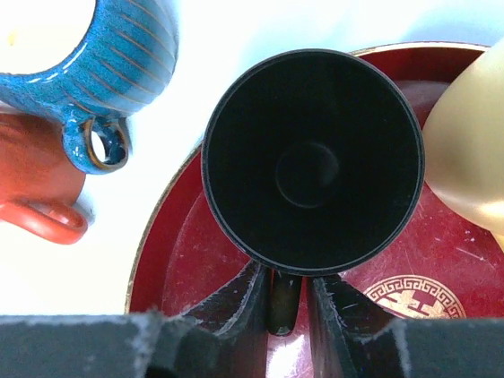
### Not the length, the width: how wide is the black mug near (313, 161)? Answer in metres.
0.066 m

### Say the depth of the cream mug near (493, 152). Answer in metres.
0.097 m

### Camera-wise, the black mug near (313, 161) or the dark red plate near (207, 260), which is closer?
the black mug

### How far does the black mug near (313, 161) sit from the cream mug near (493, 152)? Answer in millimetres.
80 mm

